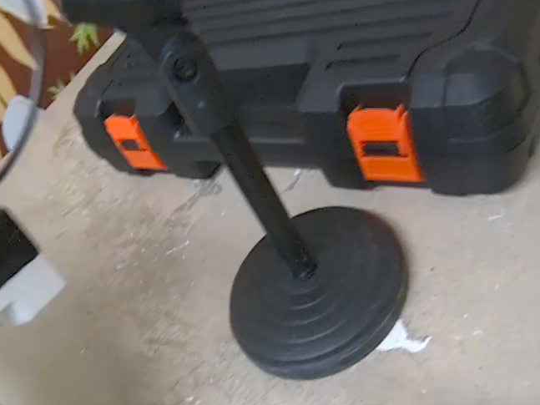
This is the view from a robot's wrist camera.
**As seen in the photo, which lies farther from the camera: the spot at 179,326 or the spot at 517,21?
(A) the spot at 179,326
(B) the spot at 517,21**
(A)

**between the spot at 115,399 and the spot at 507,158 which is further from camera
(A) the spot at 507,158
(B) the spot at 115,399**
(B)

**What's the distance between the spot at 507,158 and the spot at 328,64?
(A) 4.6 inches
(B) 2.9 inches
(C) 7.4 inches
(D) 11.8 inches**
(A)

